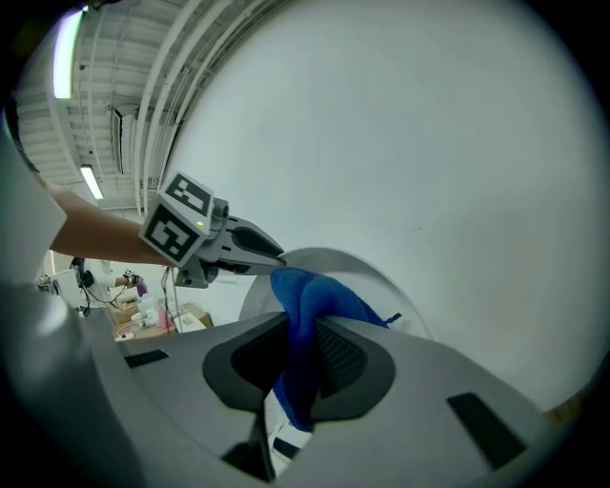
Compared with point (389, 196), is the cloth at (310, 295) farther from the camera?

No

